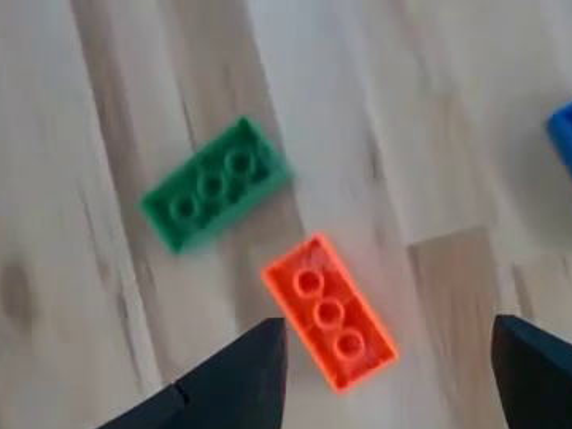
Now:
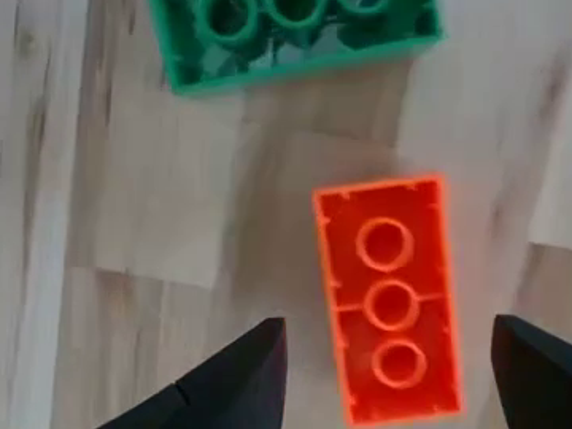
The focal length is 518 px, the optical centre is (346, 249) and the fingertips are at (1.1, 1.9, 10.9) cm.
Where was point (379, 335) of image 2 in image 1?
[331, 334]
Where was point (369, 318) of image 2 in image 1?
[320, 326]
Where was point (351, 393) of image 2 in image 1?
[330, 373]
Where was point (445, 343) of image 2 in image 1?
[369, 322]
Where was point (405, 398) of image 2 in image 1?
[361, 362]
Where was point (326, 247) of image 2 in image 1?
[281, 297]
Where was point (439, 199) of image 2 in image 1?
[324, 246]
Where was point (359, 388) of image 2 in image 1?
[331, 367]
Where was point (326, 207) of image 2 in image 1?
[272, 276]
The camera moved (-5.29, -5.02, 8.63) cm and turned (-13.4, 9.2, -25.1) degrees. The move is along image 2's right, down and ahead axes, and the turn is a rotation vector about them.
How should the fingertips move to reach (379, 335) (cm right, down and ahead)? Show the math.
Same point in image 1: (331, 334)
Lens distortion: small
With the camera's turn undone = (331, 334) rotated by (13.4, -9.2, 25.1) degrees = (240, 183)
Shift in y = 183 − 335 = -152 px
Pixels from centre = 183 − 249 = -66 px
Depth = (focal length × move down − pixels from centre × move ahead) ÷ shift = (518 × (-5.02) − (-66) × 8.63) ÷ (-152) = (-2600.36 − (-569.58)) ÷ (-152) = -2030.78 ÷ (-152) = 13.4 cm
Right of the camera = (x − centre x) × depth ÷ focal length = (379 − 346) × 13.4 ÷ 518 = 0.9 cm
Down from the camera = (y − centre y) × depth ÷ focal length = (335 − 249) × 13.4 ÷ 518 = 2.2 cm
Offset = (right, down, depth) − fingertips = (0.9, 2.2, 13.4) − (1.1, 1.9, 10.9) = (-0.2, 0.3, 2.5) cm
Between the fingers? no
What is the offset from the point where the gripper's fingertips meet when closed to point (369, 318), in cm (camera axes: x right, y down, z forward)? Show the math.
Same point in image 1: (320, 326)
Lens distortion: small
With the camera's turn undone = (320, 326) rotated by (13.4, -9.2, 25.1) degrees = (233, 171)
Shift in y = 171 − 318 = -147 px
Pixels from centre = 171 − 249 = -78 px
Depth = (focal length × move down − pixels from centre × move ahead) ÷ shift = (518 × (-5.02) − (-78) × 8.63) ÷ (-147) = (-2600.36 − (-673.14)) ÷ (-147) = -1927.22 ÷ (-147) = 13.1 cm
Right of the camera = (x − centre x) × depth ÷ focal length = (369 − 346) × 13.1 ÷ 518 = 0.6 cm
Down from the camera = (y − centre y) × depth ÷ focal length = (318 − 249) × 13.1 ÷ 518 = 1.7 cm
Offset = (right, down, depth) − fingertips = (0.6, 1.7, 13.1) − (1.1, 1.9, 10.9) = (-0.5, -0.2, 2.2) cm
Between the fingers? no
